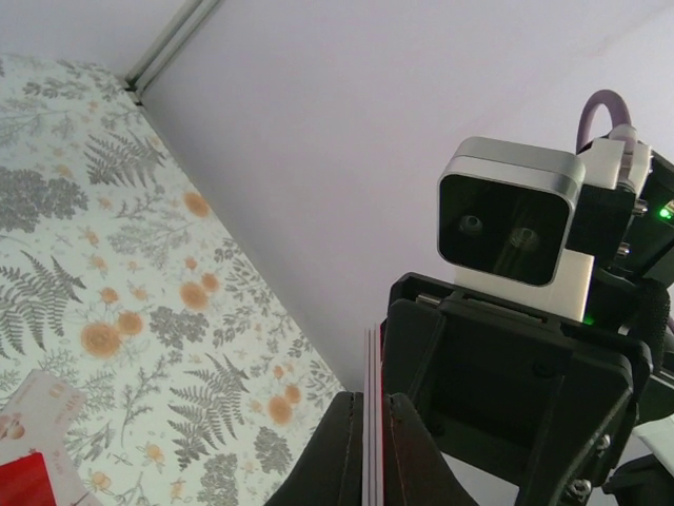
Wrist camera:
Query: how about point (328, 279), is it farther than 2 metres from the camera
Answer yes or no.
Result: No.
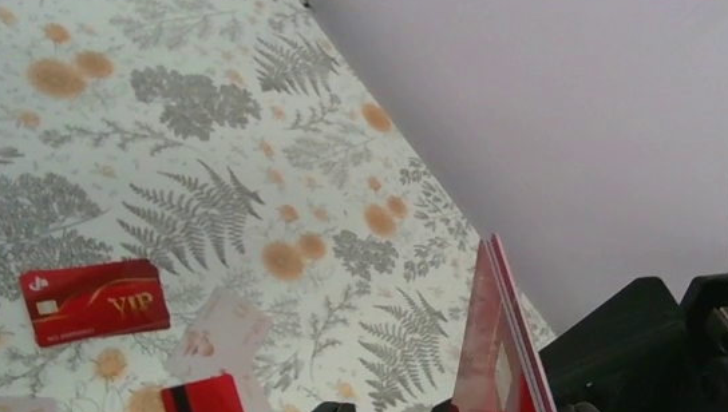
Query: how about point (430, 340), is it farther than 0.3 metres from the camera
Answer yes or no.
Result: Yes.
